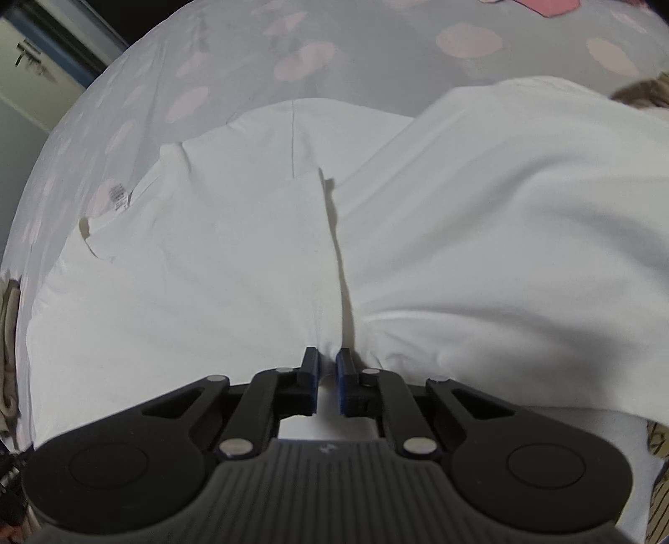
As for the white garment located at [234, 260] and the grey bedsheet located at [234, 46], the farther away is the grey bedsheet.
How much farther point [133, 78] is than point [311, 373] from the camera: 0.386 m.
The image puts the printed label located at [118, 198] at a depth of 0.306 m.
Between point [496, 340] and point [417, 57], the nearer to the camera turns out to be point [496, 340].
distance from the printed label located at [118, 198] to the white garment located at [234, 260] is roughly 0.230 m
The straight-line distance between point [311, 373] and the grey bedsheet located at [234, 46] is 0.458 m.
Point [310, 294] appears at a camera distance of 0.171 m.
